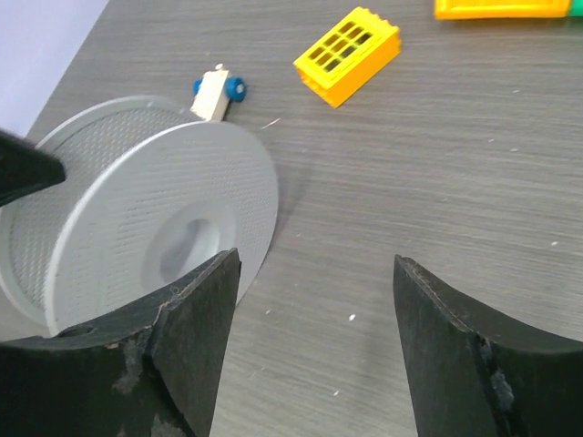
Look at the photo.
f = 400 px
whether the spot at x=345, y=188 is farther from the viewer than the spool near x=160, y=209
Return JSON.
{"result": true}

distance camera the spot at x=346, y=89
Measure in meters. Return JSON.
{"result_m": 0.415}

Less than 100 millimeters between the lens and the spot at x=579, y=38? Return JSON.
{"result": false}

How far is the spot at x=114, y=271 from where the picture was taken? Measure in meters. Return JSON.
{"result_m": 0.238}

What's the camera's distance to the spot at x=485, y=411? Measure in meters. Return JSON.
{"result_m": 0.065}

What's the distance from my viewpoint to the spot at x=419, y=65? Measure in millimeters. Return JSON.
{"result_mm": 408}

